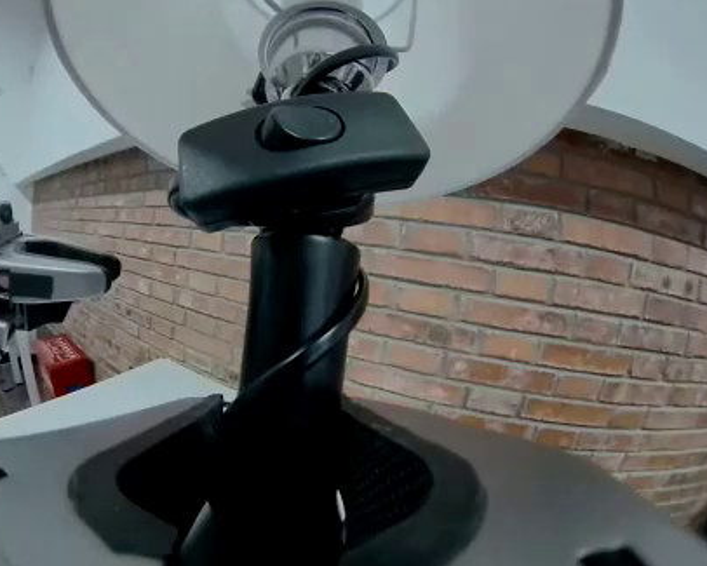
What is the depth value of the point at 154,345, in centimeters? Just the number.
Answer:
69.8
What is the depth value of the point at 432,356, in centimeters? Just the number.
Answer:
52.6
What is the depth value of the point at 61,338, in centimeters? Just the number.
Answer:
81.7
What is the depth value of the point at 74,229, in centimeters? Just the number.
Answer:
77.4
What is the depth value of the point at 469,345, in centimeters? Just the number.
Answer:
51.0
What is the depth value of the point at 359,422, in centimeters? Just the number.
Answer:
8.1
